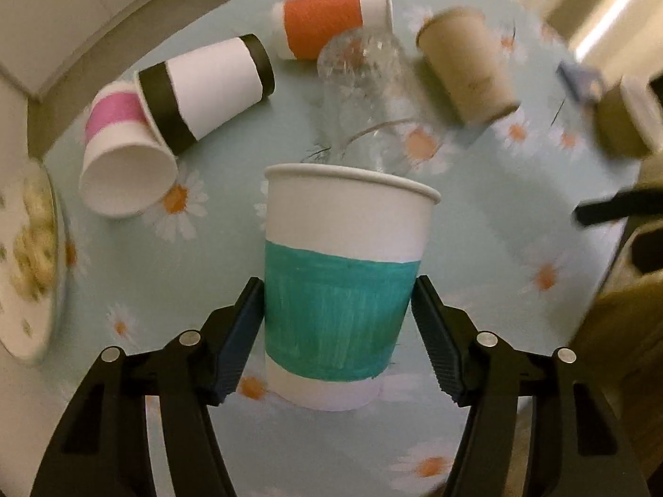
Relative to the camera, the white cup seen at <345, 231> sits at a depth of 8.9 cm.
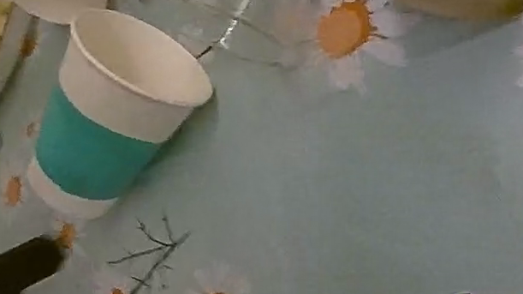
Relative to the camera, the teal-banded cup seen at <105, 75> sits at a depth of 21.8 cm.
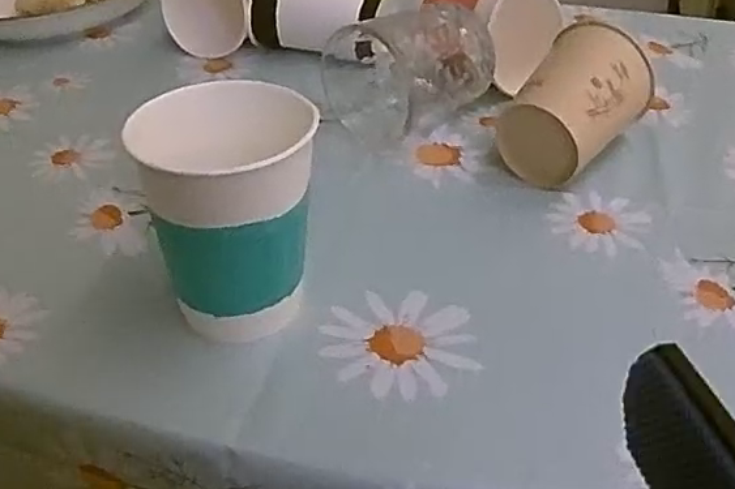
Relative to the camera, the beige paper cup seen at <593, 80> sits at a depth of 40.8 cm.
